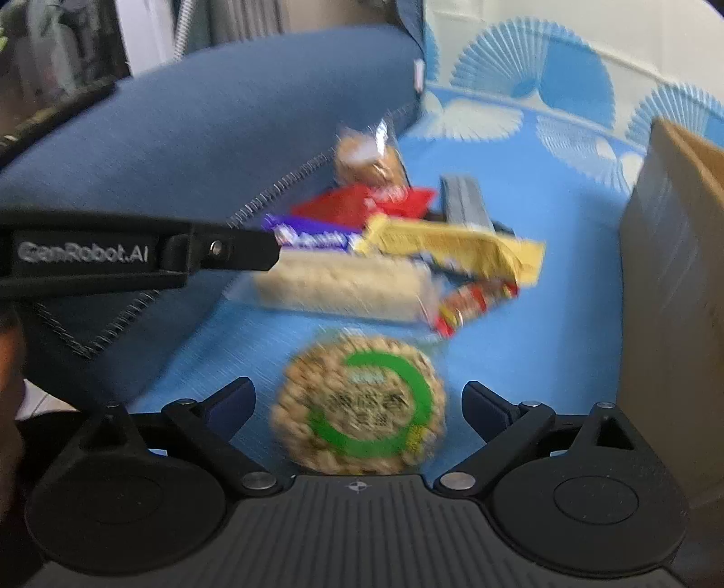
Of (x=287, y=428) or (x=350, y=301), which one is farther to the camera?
(x=350, y=301)

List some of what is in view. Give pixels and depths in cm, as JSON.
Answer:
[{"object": "blue sheet", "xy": [521, 353], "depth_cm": 18.7}, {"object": "round green-ringed cracker", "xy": [358, 407], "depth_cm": 10.7}]

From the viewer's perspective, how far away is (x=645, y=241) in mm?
175

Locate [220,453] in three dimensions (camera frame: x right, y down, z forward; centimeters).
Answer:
(-3.0, 3.3, 6.5)

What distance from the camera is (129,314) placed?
171mm

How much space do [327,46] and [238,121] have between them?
0.190 meters

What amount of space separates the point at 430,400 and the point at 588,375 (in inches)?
5.24

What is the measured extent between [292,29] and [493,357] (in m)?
0.994

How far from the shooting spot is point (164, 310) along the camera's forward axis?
193 millimetres

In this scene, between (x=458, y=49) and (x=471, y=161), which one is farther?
(x=458, y=49)

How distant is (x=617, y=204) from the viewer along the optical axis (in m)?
0.305

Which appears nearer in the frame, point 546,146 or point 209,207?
point 209,207

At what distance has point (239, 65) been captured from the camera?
22.0cm

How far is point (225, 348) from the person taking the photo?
0.668ft

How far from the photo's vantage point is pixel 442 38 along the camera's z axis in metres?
0.419

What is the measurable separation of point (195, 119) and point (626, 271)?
34.1 cm

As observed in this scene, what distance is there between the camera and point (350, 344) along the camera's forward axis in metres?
0.123

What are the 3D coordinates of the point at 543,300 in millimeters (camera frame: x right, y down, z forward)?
(132, -1, 216)
